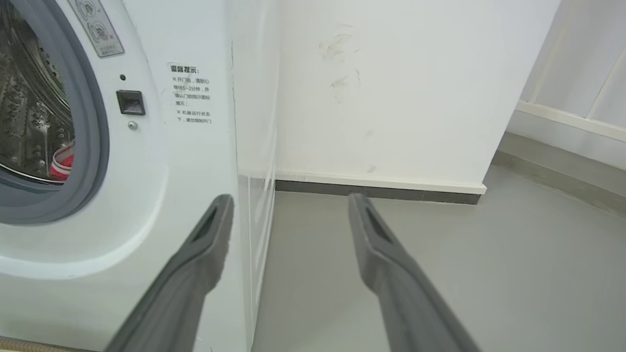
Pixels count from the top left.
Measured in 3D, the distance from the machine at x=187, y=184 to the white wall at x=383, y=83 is 671 mm.
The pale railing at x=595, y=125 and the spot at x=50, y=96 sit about 1827 mm from each other.
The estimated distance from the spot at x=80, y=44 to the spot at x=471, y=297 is 823 mm.
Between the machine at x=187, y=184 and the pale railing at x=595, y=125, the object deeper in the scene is the pale railing.
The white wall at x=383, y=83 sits 814 mm from the camera.
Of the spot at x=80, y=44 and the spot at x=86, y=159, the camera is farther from the spot at x=86, y=159.
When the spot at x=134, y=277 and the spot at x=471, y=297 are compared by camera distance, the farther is the spot at x=471, y=297.
